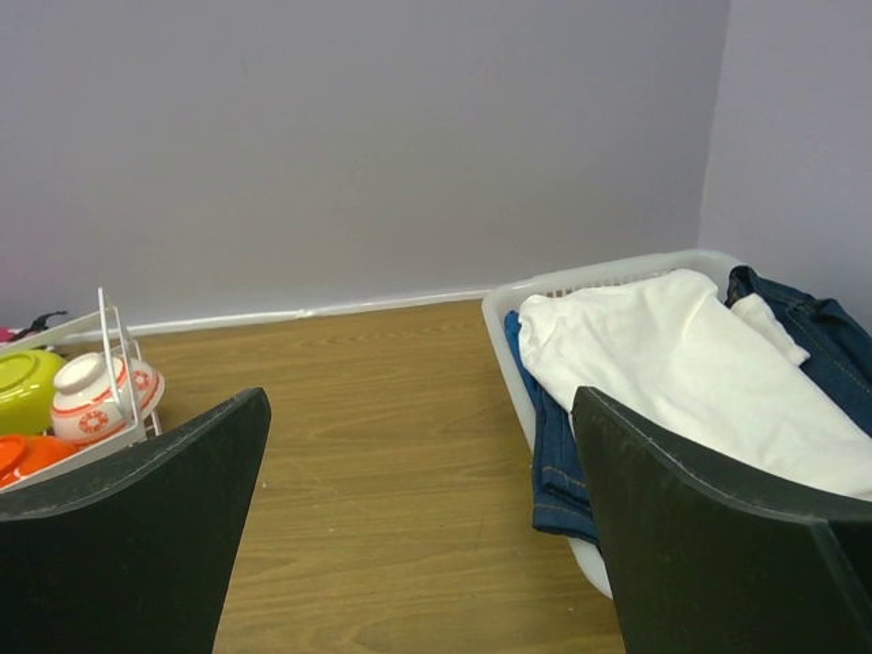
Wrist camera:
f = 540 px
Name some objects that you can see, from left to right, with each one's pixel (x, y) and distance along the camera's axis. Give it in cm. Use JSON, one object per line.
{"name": "orange bowl", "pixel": [21, 457], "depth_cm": 45.2}
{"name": "green bowl", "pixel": [26, 376], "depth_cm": 55.8}
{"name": "white dish rack", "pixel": [116, 342], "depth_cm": 70.6}
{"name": "white laundry basket", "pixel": [506, 299], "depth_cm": 54.7}
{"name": "dark blue jeans", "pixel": [560, 495], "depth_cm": 32.7}
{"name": "white cloth", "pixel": [666, 348], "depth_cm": 45.9}
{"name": "white cloth", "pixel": [752, 309], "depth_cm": 44.8}
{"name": "dark blue jeans", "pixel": [839, 364], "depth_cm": 39.2}

